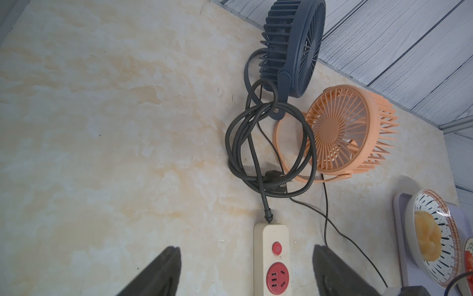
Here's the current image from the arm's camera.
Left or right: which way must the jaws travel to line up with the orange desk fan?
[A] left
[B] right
B
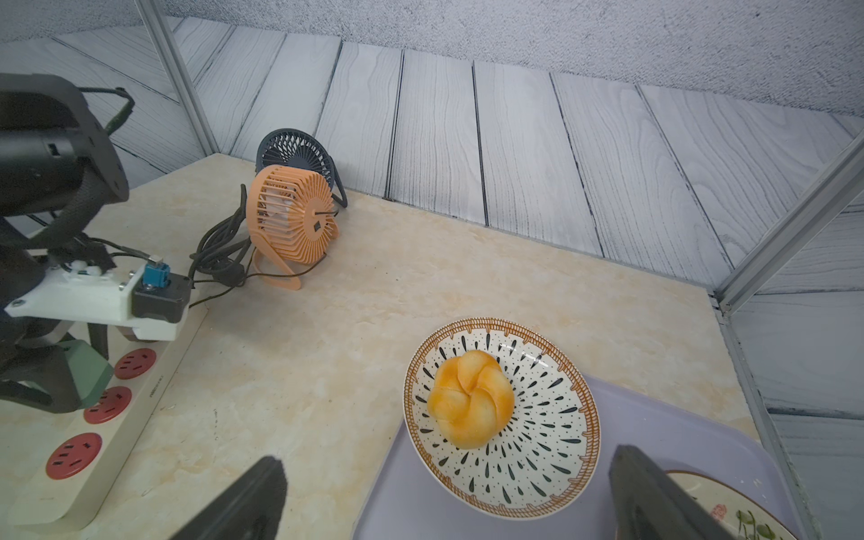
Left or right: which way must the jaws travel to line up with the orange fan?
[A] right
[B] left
B
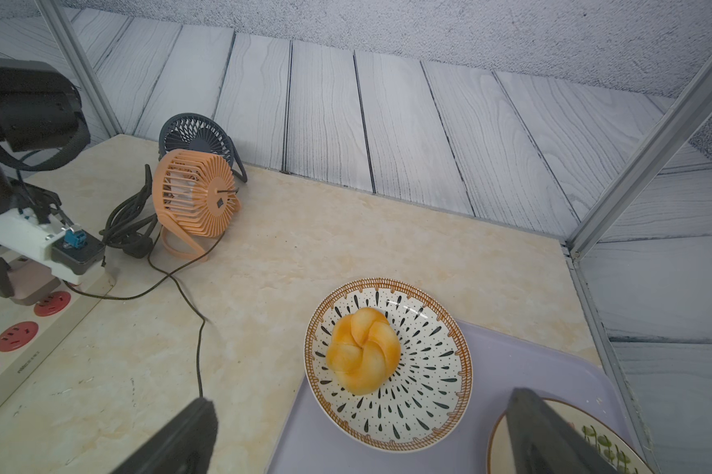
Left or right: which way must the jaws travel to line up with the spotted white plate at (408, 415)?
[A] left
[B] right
B
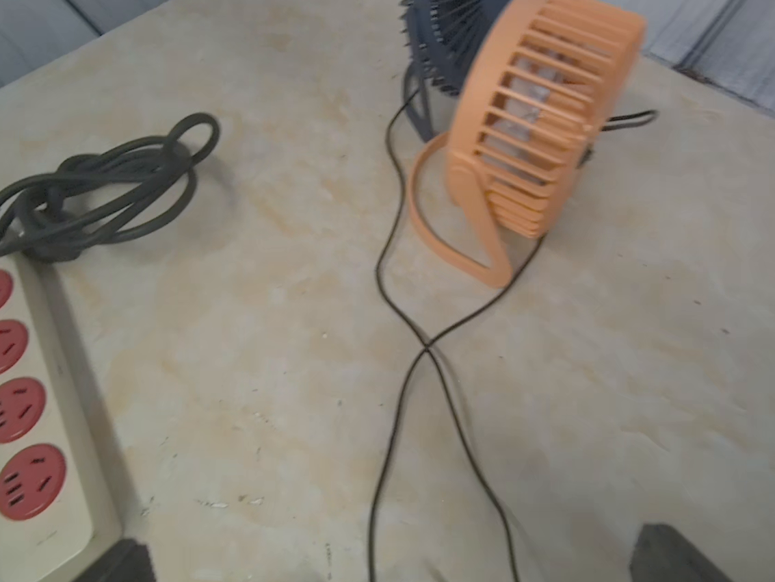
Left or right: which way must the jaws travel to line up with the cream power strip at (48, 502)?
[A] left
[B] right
A
